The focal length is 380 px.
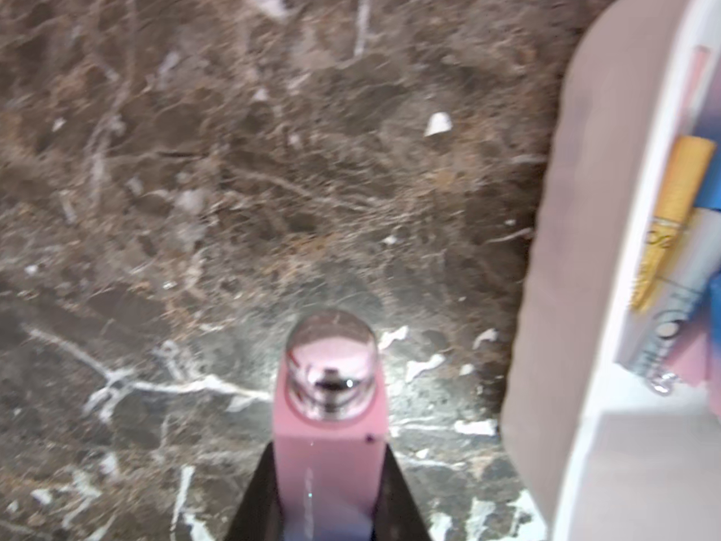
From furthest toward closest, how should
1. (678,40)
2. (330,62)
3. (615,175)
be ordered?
(330,62) → (615,175) → (678,40)

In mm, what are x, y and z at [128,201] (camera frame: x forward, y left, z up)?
(154, 100, 28)

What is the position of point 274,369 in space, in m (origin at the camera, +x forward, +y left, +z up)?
(0.188, 0.043, -0.045)

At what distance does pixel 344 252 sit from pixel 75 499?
18.7cm

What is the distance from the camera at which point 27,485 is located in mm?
187

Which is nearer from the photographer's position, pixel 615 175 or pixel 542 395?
pixel 615 175

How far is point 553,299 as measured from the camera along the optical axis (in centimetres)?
16.0

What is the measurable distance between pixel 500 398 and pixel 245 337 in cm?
13.7

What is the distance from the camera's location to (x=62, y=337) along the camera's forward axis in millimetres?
167

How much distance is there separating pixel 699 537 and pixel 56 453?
0.316 meters

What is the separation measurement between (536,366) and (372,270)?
3.13 inches

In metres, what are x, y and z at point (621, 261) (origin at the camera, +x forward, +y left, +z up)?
(0.119, -0.076, 0.003)

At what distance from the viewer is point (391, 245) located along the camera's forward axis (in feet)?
0.585

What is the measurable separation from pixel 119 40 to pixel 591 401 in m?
0.209

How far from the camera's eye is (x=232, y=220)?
16.3 centimetres

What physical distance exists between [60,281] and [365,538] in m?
0.161

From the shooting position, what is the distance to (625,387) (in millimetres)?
221

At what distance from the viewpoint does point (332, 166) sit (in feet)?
0.535

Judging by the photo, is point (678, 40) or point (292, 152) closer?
point (678, 40)

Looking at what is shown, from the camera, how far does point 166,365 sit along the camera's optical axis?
0.179 m

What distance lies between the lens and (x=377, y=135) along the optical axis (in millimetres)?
162

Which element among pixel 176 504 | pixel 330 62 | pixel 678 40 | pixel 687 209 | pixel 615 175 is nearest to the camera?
pixel 678 40
